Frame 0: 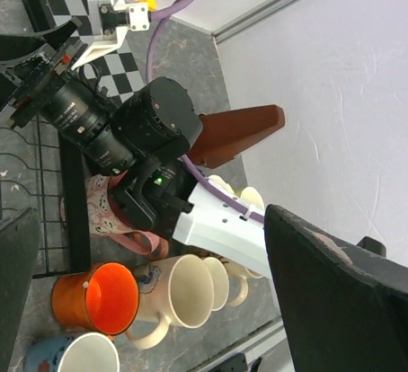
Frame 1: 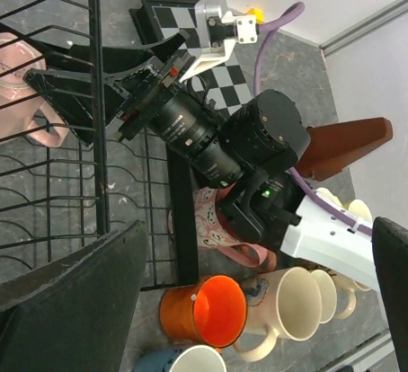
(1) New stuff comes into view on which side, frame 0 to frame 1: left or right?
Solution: left
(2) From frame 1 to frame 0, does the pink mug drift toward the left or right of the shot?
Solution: left
